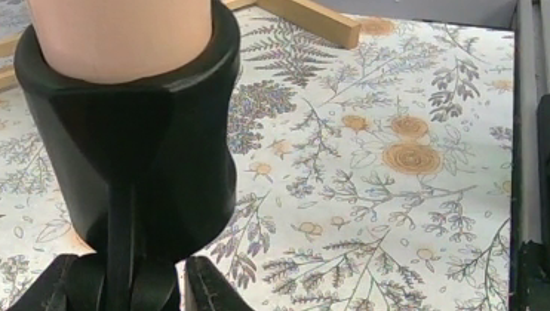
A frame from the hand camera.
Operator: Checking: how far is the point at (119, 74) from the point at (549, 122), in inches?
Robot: They're about 18.0 inches apart.
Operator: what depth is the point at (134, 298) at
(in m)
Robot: I'd say 0.113 metres.
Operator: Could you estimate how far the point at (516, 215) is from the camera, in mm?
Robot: Its depth is about 432 millimetres.
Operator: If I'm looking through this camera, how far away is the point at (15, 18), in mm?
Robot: I'd say 660 millimetres.
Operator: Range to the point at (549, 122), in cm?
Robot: Roughly 50.3 centimetres from the viewpoint.
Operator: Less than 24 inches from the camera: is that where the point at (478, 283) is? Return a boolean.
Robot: True
